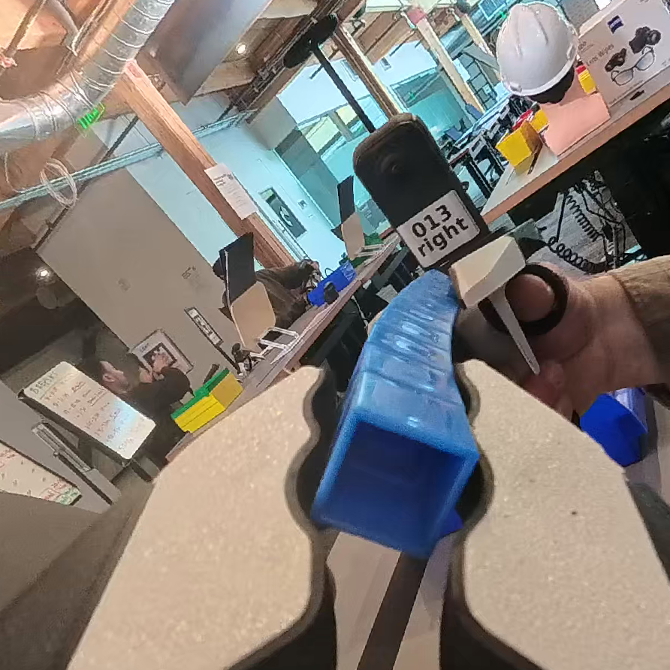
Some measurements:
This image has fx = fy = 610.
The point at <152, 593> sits 0.07 m from the camera.
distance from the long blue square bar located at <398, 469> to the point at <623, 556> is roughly 0.03 m
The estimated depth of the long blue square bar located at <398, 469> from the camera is 0.09 m.
